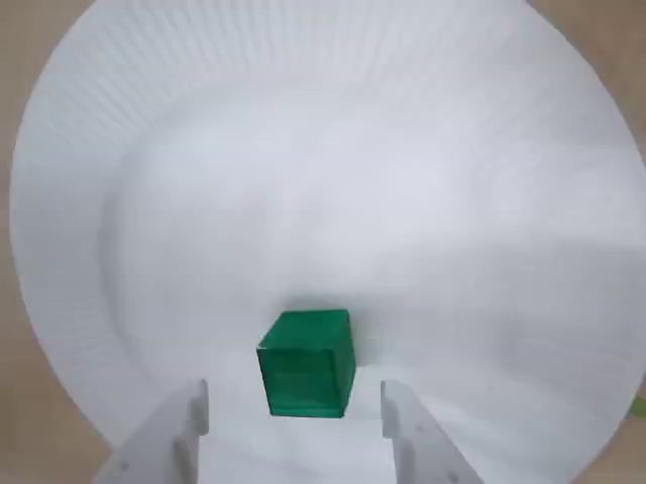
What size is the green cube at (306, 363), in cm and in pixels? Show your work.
Real size ≈ 3.9 cm
Endpoints: (306, 311), (306, 416)
Size in the image = 416 − 311 = 105 px
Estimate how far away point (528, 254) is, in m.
0.116
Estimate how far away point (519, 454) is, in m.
0.126
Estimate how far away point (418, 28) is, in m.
0.104
